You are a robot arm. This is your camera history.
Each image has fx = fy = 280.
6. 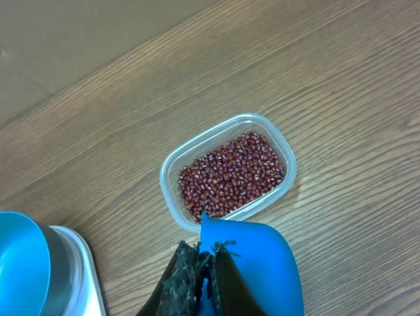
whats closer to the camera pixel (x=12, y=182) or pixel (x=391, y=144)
Pixel (x=391, y=144)
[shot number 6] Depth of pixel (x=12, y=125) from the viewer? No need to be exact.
0.56 metres
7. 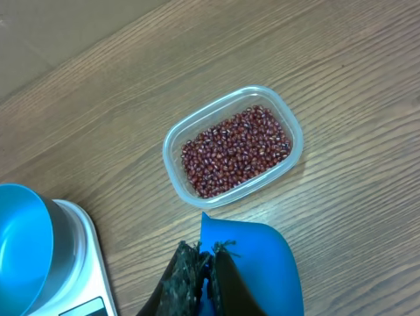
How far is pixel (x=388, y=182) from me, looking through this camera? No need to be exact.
0.35 metres
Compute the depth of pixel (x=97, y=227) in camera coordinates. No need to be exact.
0.42 metres
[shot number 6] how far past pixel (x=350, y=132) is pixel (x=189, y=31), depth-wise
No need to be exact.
0.14 metres
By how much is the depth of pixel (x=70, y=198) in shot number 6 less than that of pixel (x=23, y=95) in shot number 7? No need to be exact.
0.08 metres
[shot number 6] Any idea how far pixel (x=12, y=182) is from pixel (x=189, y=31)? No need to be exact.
0.43 metres
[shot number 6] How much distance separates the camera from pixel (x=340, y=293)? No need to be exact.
0.33 metres
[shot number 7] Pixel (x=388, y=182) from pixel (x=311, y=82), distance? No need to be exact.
0.17 metres
